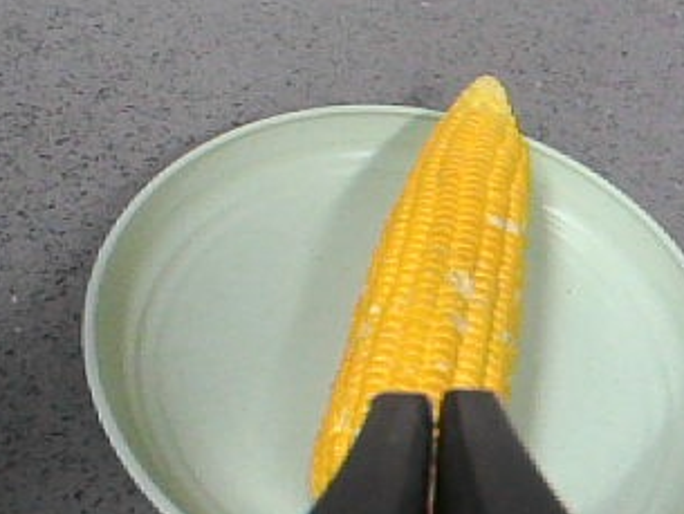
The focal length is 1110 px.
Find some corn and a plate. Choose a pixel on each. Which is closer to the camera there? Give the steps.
Corn: at (436, 315), depth ≈ 30.3 cm
Plate: at (227, 274), depth ≈ 35.7 cm
Comparison: 30.3 < 35.7
Closer to the camera: corn
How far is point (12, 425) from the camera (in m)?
0.315
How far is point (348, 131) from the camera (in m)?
0.400
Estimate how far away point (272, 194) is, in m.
0.381
